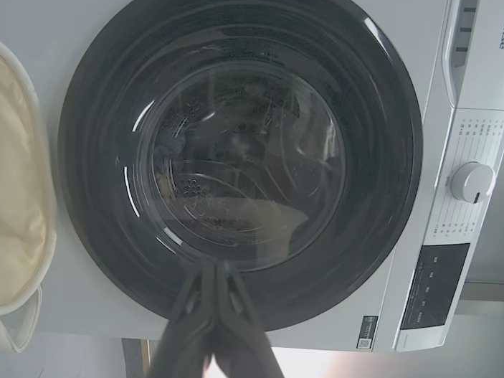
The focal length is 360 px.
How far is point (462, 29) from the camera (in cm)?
39.2
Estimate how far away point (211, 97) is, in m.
0.487
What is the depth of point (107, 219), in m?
0.505
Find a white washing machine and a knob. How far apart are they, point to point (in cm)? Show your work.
White washing machine: pixel (279, 112), depth: about 48.7 cm
Knob: pixel (473, 178), depth: about 44.5 cm
Offset in the image plane: about 26.1 cm
Depth offset = 48.7 - 44.5 = 4.2 cm
Distance = sqrt(offset in the image plane^2 + depth offset^2) = sqrt(26.1^2 + 4.2^2) = 26.4 cm
